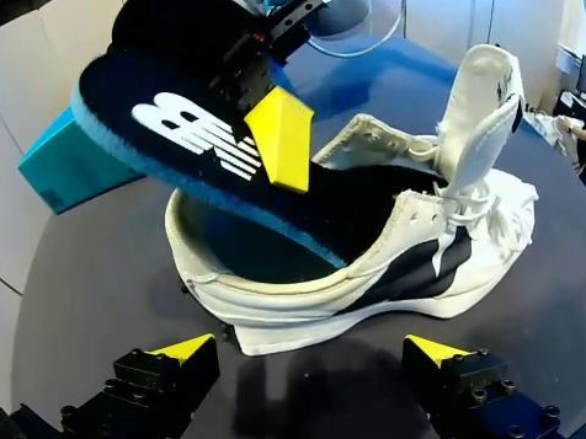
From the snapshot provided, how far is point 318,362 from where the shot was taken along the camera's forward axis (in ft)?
0.537

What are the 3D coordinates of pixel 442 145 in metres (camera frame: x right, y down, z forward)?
(0.087, -0.046, 0.132)

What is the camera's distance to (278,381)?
0.158 m

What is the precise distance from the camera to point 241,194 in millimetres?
84

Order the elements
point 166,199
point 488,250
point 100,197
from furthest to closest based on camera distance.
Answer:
point 100,197, point 166,199, point 488,250

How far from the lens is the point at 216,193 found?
0.078m

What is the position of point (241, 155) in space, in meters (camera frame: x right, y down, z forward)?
(-0.019, -0.023, 0.092)

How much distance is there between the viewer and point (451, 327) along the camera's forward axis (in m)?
0.159

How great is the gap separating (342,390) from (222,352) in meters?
0.095

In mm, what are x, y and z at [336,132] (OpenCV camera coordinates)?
(57, -118, 333)

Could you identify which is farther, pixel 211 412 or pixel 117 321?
pixel 117 321

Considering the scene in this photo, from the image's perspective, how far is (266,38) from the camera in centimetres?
12.4

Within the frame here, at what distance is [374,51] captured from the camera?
0.590 metres

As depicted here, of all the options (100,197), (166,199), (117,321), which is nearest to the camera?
(117,321)

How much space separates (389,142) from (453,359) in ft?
0.376

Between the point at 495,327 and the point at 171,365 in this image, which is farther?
the point at 495,327

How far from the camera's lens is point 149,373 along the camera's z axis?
60 millimetres

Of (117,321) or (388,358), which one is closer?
(388,358)

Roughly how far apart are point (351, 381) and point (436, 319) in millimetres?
81

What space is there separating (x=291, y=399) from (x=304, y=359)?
31 millimetres

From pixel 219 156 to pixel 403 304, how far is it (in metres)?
0.145

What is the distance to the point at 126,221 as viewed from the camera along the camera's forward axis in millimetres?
293

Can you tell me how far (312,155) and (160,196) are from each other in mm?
201
